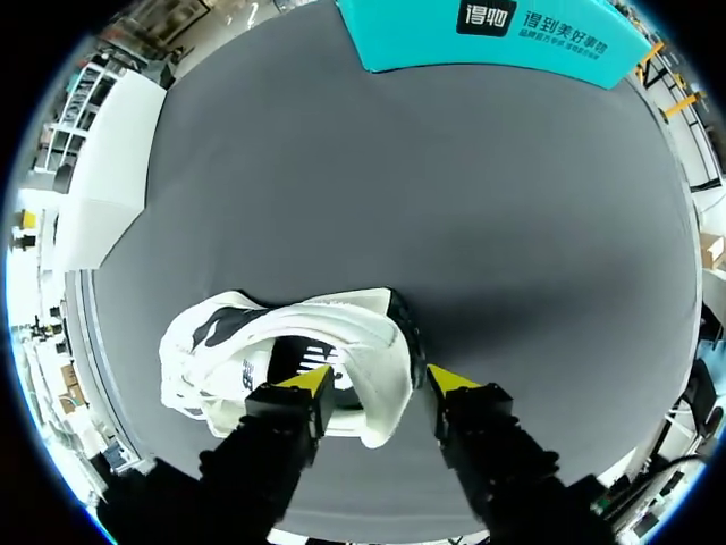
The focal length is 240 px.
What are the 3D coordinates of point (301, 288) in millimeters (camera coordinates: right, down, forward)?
(-70, 9, 205)

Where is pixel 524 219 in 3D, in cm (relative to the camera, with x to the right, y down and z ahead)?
(12.9, -5.3, 18.0)

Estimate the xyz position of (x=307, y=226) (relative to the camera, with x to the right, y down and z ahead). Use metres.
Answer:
(-0.064, -0.047, 0.201)

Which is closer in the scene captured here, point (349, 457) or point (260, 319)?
point (260, 319)

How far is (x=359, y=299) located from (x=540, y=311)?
16.6 cm

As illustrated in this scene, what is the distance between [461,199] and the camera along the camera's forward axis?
0.185 meters

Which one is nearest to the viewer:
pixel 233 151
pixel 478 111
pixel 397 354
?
pixel 397 354

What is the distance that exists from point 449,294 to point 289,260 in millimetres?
143

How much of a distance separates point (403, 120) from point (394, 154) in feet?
0.128

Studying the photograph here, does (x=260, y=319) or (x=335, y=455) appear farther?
(x=335, y=455)

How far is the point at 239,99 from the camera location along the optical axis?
0.201 m

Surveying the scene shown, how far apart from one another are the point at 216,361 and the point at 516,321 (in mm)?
239

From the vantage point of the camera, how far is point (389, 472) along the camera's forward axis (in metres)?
0.208

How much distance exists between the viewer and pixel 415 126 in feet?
0.605

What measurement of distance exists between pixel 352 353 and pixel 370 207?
13.0 cm

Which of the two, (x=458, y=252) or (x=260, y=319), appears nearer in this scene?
(x=260, y=319)

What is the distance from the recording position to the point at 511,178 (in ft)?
0.586

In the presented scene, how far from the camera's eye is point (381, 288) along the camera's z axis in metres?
0.195

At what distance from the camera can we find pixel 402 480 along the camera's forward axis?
20.7 cm

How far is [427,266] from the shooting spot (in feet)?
0.630

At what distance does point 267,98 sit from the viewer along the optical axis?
0.197 m

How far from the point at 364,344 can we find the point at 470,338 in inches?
4.74

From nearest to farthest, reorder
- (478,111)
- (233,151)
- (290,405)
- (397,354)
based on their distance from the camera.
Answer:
1. (290,405)
2. (397,354)
3. (478,111)
4. (233,151)
